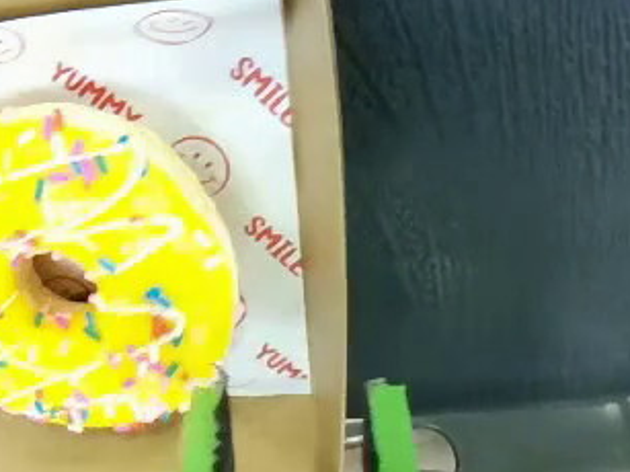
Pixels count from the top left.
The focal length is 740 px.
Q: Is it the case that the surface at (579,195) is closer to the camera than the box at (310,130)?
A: No
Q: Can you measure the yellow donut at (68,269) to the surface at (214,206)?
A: Approximately 44 mm.
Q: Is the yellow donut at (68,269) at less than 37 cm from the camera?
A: Yes
